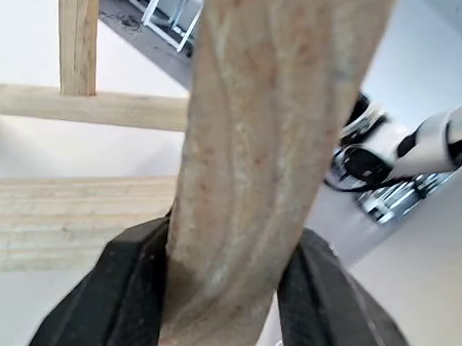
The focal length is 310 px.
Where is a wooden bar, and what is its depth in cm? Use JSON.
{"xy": [81, 65], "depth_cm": 24.1}
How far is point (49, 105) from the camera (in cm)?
24.6
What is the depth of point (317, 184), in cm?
6.5
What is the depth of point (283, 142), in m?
0.063
